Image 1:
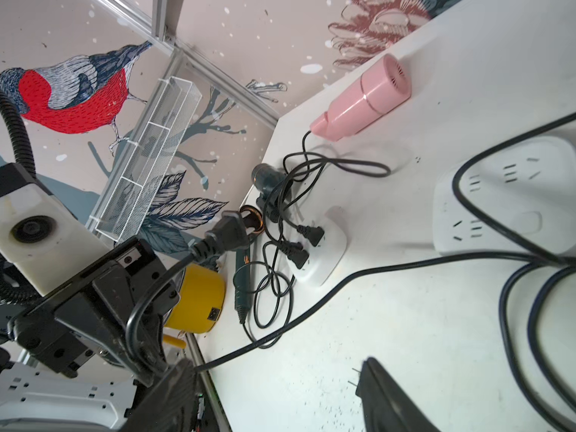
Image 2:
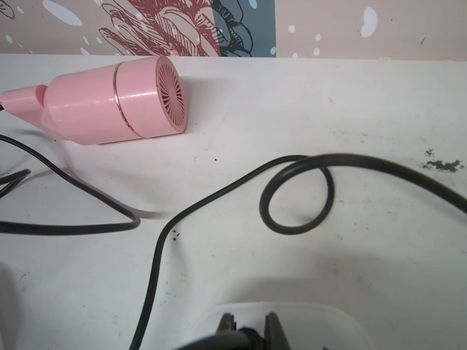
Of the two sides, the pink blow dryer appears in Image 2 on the left.
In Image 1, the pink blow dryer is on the right.
